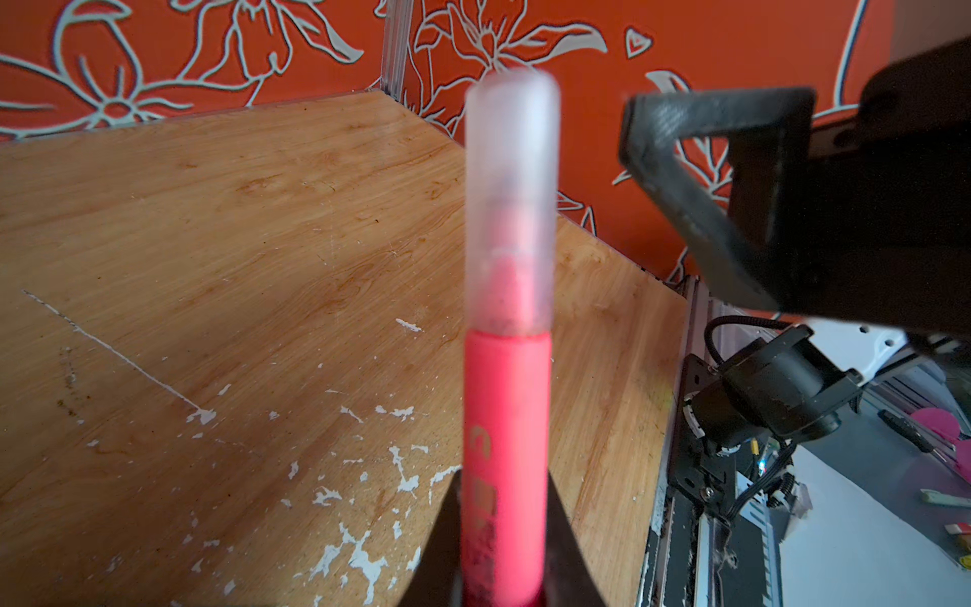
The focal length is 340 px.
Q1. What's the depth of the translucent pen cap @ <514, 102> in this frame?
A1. 50 mm

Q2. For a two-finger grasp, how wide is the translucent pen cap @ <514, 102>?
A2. 14 mm

